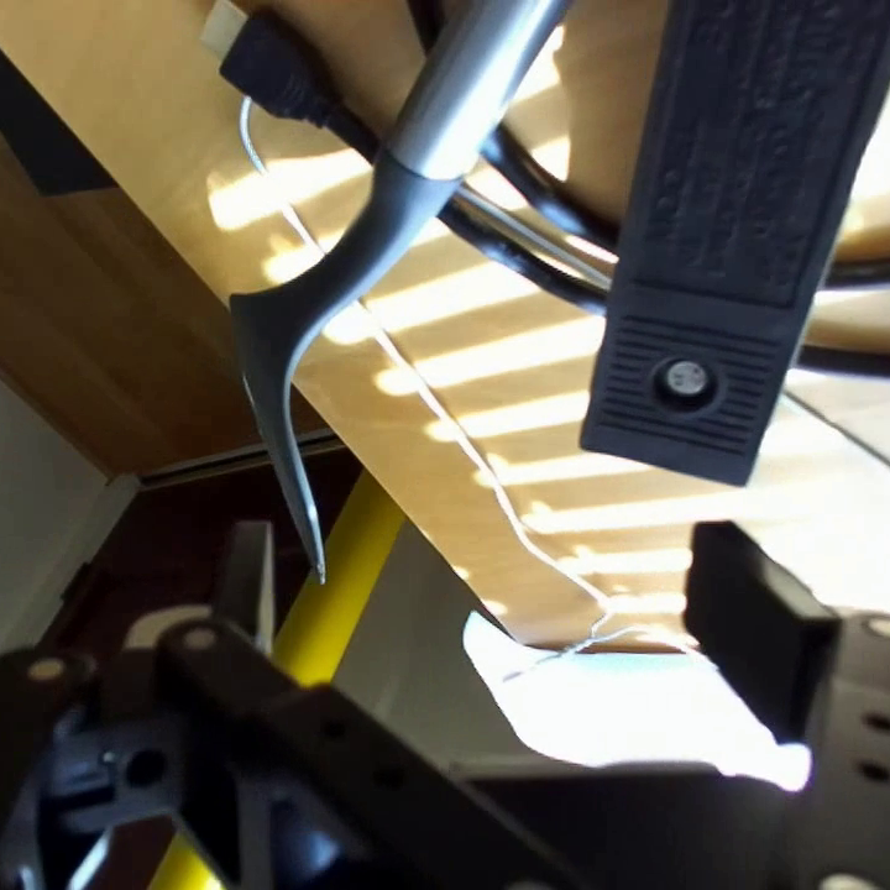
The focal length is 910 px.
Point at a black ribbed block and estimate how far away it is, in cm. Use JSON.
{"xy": [738, 246], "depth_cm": 17.2}
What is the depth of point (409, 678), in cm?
107.7
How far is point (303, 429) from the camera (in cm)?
170.4
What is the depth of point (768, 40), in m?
0.15
